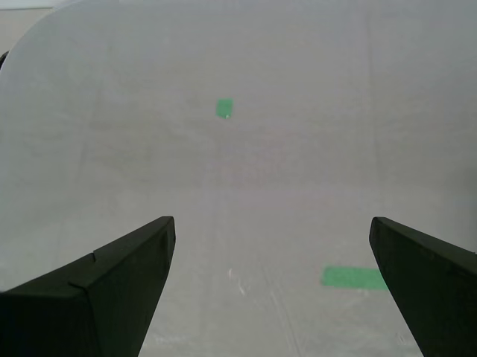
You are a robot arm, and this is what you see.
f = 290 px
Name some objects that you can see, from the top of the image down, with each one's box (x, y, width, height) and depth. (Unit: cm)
- green tape strip: [216, 98, 17, 20]; 34.9 cm
- green tape strip: [321, 266, 67, 24]; 27.6 cm

